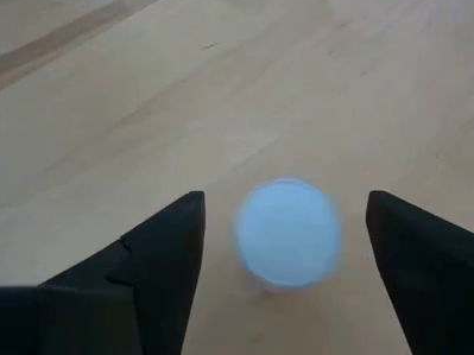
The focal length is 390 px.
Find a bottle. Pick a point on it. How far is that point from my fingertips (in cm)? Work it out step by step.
Where the fingertips would meet: pixel (285, 212), depth ≈ 11.0 cm
Bottle: pixel (288, 232), depth ≈ 9.5 cm
Forward = object depth - fingertip depth = 9.5 - 11.0 = -1.5 cm
Right of the fingertips ≈ -0.1 cm
Down from the fingertips ≈ 0.2 cm
Straight-line distance = √(forward² + right² + down²) = √((-1.5)² + (-0.1)² + 0.2²) = 1.5 cm
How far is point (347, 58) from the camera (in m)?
0.186
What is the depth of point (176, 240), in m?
0.080
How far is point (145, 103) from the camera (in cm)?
17.6
